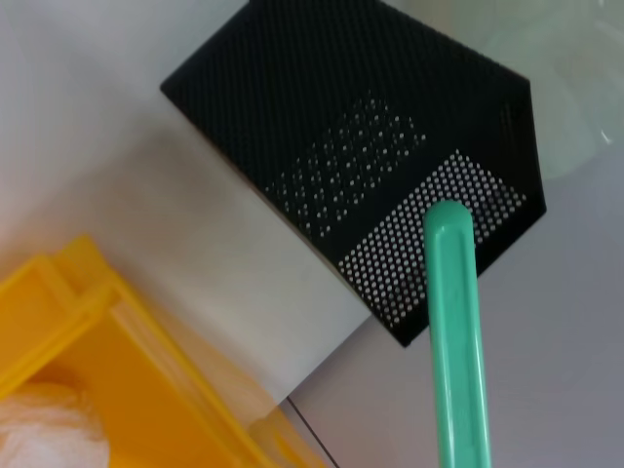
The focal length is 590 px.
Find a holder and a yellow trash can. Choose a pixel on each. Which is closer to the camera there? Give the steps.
Holder: pixel (341, 157), depth: about 16.5 cm
Yellow trash can: pixel (128, 381), depth: about 27.8 cm
Comparison: 16.5 < 27.8
Closer: holder
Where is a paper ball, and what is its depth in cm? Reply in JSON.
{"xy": [44, 437], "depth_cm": 22.8}
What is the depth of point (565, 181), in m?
0.403
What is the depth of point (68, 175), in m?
0.216
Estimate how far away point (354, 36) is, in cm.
18.5
